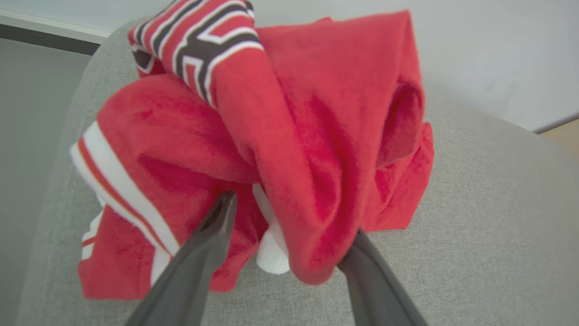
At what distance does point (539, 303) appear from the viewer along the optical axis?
203mm

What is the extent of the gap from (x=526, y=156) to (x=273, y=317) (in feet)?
1.276

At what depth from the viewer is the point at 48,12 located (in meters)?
0.426

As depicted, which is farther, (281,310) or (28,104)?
(28,104)

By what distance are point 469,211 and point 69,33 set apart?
709 mm

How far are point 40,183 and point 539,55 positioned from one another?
1006 mm

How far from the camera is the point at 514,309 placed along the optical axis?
188 millimetres

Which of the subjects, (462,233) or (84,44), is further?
(84,44)

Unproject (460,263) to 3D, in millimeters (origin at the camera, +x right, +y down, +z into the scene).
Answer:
(137, 81, 186)

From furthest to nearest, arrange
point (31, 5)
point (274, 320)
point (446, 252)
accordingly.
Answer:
point (31, 5) → point (446, 252) → point (274, 320)

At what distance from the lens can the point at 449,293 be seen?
6.74 inches

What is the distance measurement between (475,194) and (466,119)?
0.113 m

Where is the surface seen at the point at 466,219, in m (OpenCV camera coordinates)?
(0.158, 0.050, 0.210)

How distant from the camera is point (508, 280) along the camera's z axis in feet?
0.656

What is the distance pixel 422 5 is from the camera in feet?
1.417

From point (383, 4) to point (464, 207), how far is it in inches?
15.04

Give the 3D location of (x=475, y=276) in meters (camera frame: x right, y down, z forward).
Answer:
(0.151, 0.092, 0.186)

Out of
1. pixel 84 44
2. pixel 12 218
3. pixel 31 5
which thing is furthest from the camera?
pixel 84 44

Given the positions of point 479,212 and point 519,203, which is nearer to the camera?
point 479,212

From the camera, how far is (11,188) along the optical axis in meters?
0.366

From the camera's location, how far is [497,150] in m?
0.290

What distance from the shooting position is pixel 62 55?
0.489 m

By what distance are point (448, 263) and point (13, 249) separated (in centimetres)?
59.1
